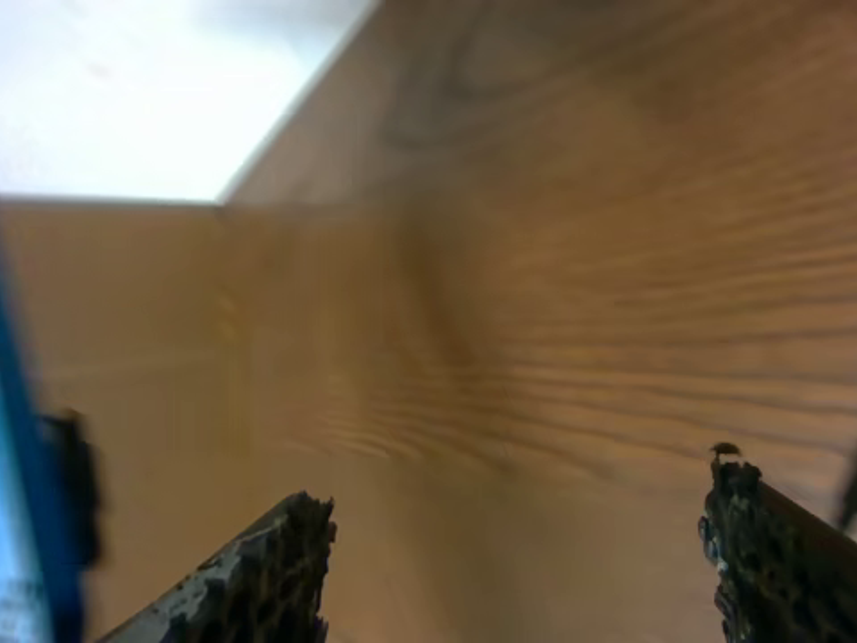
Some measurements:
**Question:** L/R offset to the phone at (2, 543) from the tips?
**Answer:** 10.1 cm to the left

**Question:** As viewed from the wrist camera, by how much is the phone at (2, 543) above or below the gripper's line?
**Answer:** 2.0 cm down

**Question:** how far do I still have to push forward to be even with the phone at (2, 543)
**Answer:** 1.6 cm

